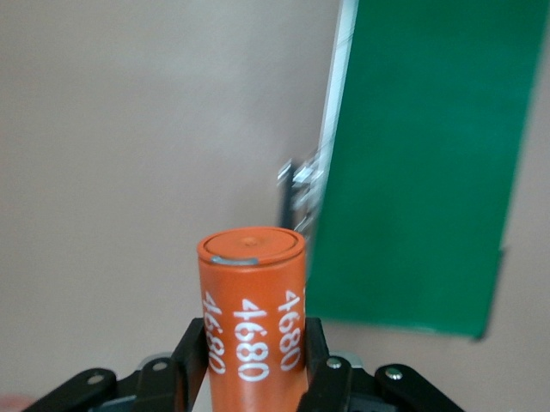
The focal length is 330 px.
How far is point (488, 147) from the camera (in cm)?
24.7
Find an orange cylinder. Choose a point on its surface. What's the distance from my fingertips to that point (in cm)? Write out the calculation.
Where the fingertips would meet: pixel (256, 335), depth ≈ 16.4 cm
Orange cylinder: pixel (251, 266), depth ≈ 11.6 cm
Ahead = object depth - fingertip depth = 11.6 - 16.4 = -4.8 cm
Right of the fingertips ≈ 0.1 cm
Down from the fingertips ≈ -4.2 cm
Distance = √(ahead² + right² + down²) = √((-4.8)² + 0.1² + (-4.2)²) = 6.4 cm
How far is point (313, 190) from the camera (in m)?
0.247
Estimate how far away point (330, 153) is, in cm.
24.5
